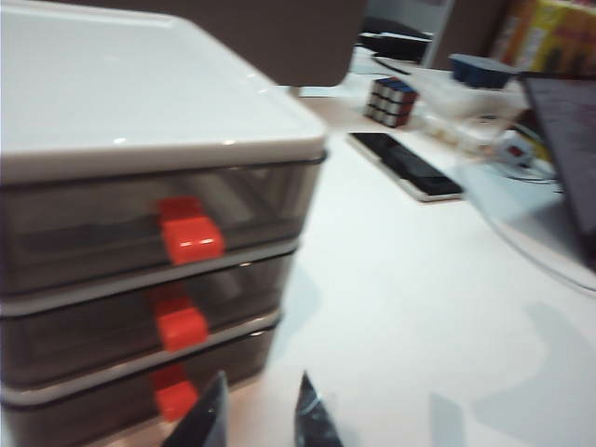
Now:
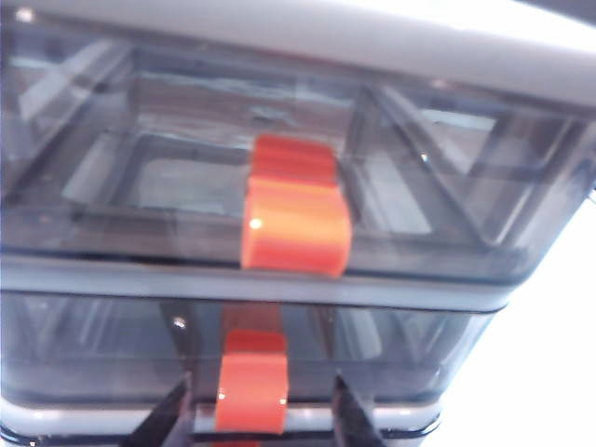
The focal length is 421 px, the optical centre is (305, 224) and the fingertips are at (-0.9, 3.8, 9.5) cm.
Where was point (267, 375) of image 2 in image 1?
[188, 318]
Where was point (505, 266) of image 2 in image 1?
[291, 227]
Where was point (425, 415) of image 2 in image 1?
[273, 317]
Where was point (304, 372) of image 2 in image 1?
[204, 313]
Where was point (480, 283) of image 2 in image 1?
[281, 239]
